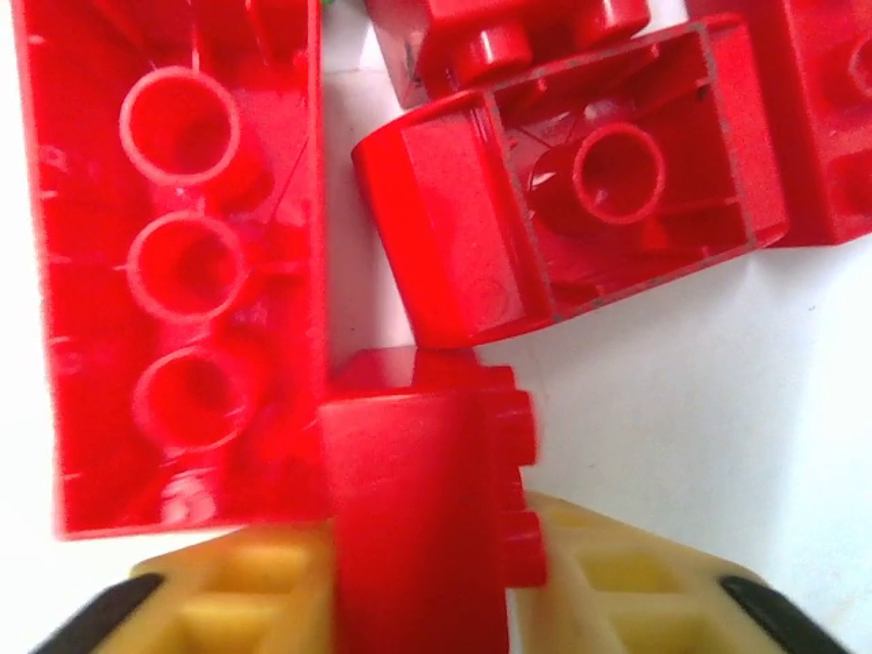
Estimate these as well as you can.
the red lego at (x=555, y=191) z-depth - 7.4 cm
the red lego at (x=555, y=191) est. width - 3.1 cm
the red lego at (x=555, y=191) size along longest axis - 5.6 cm
